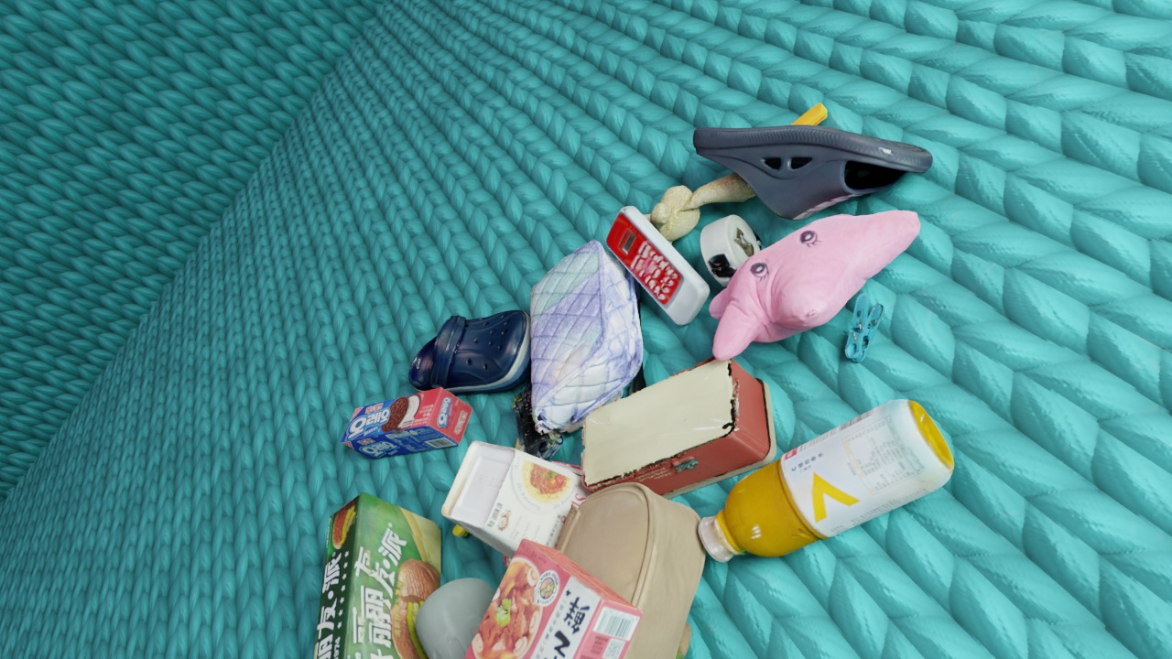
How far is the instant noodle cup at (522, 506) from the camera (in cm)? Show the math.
Edges: (468, 447), (584, 499)
Real span across the line of sight ~ 12.0 cm
Apparent span = sqrt((584 - 468)**2 + (499 - 447)**2) = 127 px
Focal length ~ 840 px
Distance = focal length * real span / apparent span = 840 * 12.0 / 127 = 79.4 cm
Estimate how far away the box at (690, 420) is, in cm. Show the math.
Edges: (581, 467), (771, 401)
Real span across the line of sight ~ 17.7 cm
Apparent span = sqrt((771 - 581)**2 + (467 - 401)**2) = 201 px
Distance = focal length * real span / apparent span = 840 * 17.7 / 201 = 74.0 cm
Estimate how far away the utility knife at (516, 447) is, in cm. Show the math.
Edges: (518, 440), (505, 563)
Real span across the line of sight ~ 13.4 cm
Apparent span = sqrt((518 - 505)**2 + (563 - 440)**2) = 124 px
Distance = focal length * real span / apparent span = 840 * 13.4 / 124 = 90.8 cm
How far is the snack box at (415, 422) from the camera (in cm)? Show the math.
Edges: (343, 434), (472, 412)
Real span across the line of sight ~ 17.0 cm
Apparent span = sqrt((472 - 343)**2 + (434 - 412)**2) = 131 px
Distance = focal length * real span / apparent span = 840 * 17.0 / 131 = 109.0 cm
